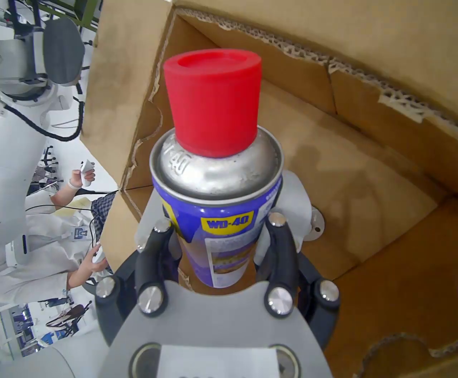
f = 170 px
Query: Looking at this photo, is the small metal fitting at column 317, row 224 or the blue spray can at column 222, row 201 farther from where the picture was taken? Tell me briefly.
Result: Probably the small metal fitting.
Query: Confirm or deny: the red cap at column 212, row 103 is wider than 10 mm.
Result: Yes
